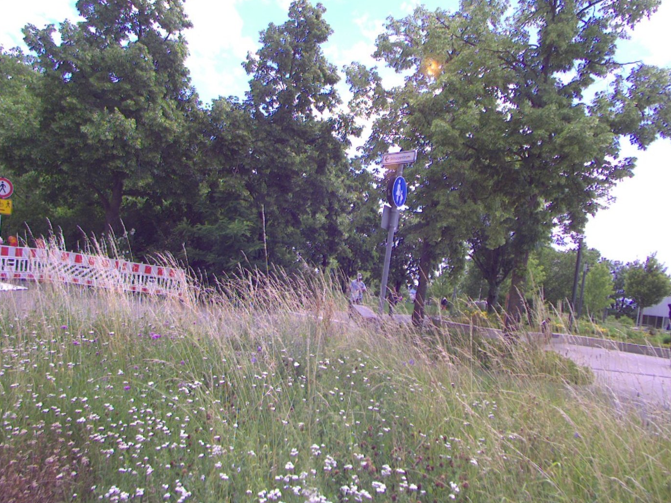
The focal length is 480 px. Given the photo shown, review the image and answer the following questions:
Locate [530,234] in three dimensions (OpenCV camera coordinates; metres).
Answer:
(4.73, -0.40, 11.78)

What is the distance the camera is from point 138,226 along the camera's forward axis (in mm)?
20490

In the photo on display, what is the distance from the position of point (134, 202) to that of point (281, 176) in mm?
6063

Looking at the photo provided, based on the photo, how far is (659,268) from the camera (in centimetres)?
3197

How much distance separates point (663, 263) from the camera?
31812 millimetres

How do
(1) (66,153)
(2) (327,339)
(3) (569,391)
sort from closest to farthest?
(3) (569,391) < (2) (327,339) < (1) (66,153)

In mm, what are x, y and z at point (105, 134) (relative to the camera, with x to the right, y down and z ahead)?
(-6958, -3374, 14381)

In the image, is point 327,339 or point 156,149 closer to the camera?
point 327,339

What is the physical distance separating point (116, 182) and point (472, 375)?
1679 cm

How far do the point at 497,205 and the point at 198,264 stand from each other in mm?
12064

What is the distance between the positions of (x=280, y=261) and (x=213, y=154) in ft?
15.0

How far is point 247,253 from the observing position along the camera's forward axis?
16.4 m

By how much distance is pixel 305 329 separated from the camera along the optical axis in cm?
496

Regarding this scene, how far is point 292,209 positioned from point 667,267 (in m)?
26.6

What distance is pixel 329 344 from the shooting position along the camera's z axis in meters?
5.23

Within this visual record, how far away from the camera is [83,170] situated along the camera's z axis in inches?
620

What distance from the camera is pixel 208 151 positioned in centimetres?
1695

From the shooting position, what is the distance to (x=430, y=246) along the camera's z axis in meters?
16.4

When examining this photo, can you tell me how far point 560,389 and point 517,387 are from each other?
227cm

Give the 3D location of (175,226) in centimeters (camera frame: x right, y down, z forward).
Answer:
(-686, -101, 2025)

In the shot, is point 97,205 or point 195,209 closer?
point 195,209

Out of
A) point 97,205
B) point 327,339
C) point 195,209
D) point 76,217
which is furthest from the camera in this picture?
point 97,205
